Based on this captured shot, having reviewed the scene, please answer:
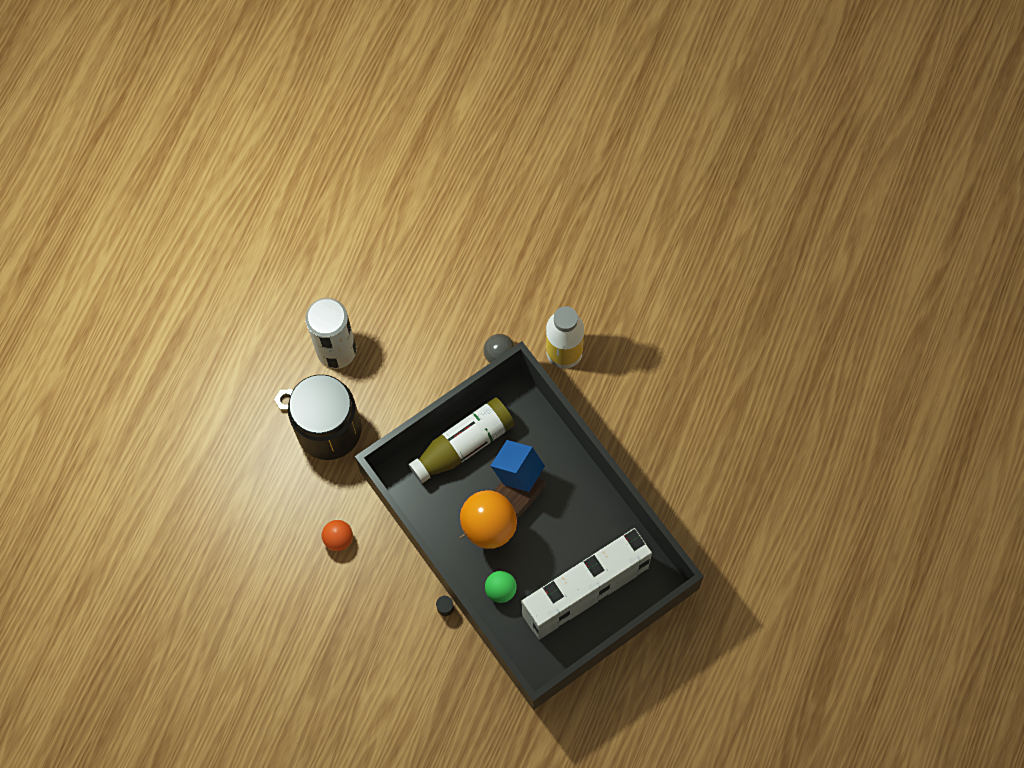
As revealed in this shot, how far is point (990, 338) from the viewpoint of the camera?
255.3cm

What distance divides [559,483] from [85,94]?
85.9 cm

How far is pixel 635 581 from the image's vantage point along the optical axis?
8.058 feet

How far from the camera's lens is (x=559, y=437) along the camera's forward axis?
8.255ft

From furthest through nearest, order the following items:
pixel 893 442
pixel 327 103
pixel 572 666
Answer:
pixel 327 103, pixel 893 442, pixel 572 666

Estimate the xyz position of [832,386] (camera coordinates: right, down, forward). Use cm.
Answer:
(41.9, 0.3, 253.5)

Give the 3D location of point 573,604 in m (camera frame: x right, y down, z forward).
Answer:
(0.075, 0.268, 2.359)

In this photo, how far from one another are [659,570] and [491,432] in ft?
0.907

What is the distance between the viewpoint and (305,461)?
251.4 centimetres

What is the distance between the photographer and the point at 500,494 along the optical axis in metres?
2.412

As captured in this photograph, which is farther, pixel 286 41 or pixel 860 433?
pixel 286 41

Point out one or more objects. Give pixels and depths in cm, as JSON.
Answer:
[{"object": "can", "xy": [331, 333], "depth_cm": 242.7}, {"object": "block", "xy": [517, 465], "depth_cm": 241.9}]

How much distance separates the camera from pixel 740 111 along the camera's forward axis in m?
2.659

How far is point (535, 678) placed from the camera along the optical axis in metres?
2.420

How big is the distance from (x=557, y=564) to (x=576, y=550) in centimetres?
3.0

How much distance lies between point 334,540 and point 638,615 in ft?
1.294

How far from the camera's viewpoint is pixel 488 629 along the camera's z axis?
236.7cm
